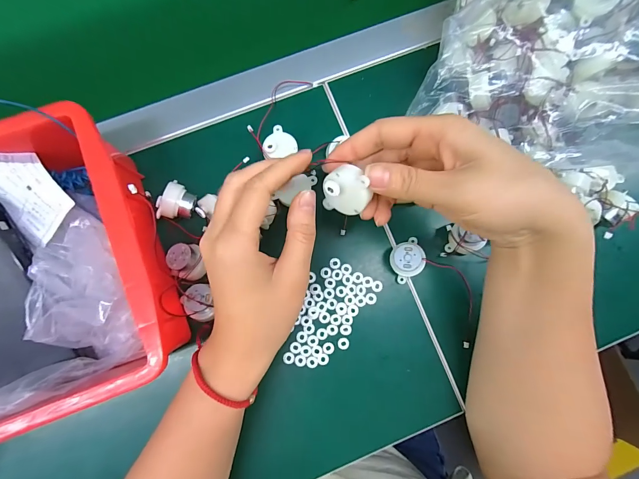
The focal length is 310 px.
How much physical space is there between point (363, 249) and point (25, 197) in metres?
0.274

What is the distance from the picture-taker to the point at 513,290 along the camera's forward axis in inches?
8.67

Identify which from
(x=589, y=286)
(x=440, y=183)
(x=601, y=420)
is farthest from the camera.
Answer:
(x=601, y=420)

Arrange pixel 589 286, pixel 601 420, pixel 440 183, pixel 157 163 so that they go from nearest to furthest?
pixel 440 183 → pixel 589 286 → pixel 601 420 → pixel 157 163

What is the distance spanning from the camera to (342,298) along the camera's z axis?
297 millimetres

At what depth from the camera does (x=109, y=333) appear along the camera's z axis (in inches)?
10.61

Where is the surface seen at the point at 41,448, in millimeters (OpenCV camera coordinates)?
(-242, 182, 272)

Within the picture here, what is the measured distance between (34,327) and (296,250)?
0.187 m

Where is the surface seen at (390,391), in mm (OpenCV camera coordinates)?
(66, 140, 288)

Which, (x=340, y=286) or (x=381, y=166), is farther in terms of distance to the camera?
(x=340, y=286)

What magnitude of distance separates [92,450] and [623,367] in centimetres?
93.2

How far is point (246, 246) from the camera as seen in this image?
0.186m

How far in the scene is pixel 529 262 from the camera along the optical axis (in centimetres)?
20.5

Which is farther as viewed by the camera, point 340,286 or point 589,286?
point 340,286

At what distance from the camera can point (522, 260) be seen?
209 mm

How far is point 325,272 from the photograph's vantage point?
30.0 cm

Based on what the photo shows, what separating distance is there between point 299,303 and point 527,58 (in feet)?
0.930

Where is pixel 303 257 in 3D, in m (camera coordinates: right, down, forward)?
(-0.011, 0.012, 0.205)

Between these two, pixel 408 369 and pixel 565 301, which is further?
pixel 408 369

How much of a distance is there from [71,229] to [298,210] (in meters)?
0.183

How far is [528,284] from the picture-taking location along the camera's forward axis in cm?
21.0

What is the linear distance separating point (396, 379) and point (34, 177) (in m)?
0.334

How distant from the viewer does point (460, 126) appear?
0.183 m
